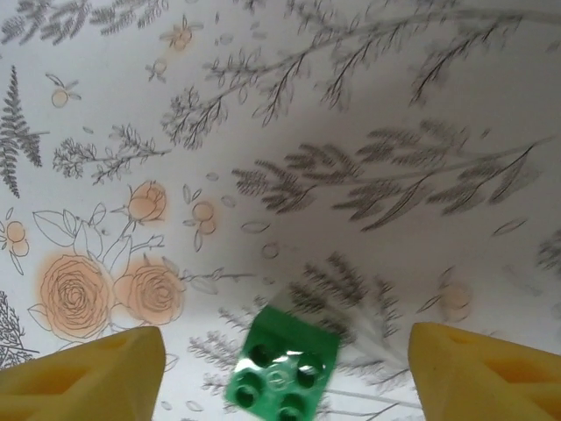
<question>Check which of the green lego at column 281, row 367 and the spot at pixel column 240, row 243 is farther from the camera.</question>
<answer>The spot at pixel column 240, row 243 is further.</answer>
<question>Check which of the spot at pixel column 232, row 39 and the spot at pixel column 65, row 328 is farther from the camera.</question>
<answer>The spot at pixel column 65, row 328 is further.</answer>
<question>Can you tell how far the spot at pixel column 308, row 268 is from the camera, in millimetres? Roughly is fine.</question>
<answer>132 mm or so.</answer>
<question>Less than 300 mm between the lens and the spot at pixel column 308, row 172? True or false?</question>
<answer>true</answer>
